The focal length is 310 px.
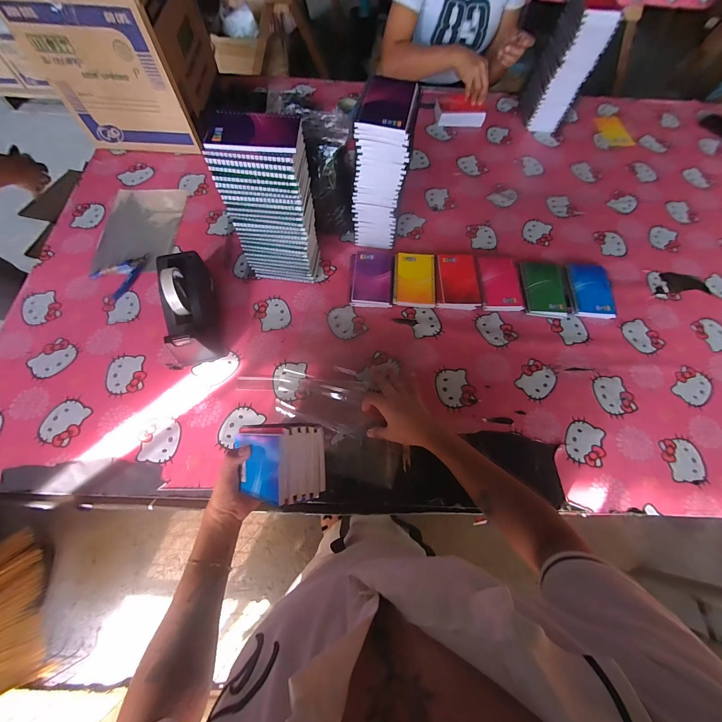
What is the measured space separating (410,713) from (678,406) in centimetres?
76.3

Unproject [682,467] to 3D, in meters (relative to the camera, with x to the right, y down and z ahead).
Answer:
(0.606, 0.200, 0.587)

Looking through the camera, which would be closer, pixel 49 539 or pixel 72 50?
pixel 72 50

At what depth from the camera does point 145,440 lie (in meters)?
0.56

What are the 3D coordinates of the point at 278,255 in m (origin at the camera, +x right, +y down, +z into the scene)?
(-0.169, -0.215, 0.640)

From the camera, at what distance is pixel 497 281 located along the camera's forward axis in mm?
688

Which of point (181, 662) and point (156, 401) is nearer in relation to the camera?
point (181, 662)

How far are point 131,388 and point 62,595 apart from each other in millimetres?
1231

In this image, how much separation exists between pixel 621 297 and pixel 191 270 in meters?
0.93

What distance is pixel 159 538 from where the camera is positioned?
1.28 metres

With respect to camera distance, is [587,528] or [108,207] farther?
[587,528]

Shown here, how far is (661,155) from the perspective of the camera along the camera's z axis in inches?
36.69

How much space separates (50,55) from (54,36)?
0.146 ft

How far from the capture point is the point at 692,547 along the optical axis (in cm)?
138.9

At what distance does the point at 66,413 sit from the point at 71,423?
0.02 metres

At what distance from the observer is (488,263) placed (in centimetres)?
69.9

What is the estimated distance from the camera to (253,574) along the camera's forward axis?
1.25 metres

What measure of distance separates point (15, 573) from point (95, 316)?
3.453ft

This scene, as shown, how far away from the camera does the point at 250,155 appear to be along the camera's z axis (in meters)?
0.46

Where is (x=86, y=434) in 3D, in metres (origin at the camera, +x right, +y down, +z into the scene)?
(-0.495, 0.133, 0.562)

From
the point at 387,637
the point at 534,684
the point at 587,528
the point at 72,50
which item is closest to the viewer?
the point at 534,684

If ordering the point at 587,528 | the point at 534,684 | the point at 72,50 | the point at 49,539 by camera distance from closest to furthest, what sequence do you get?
the point at 534,684 < the point at 72,50 < the point at 49,539 < the point at 587,528

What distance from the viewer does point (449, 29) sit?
3.117 ft
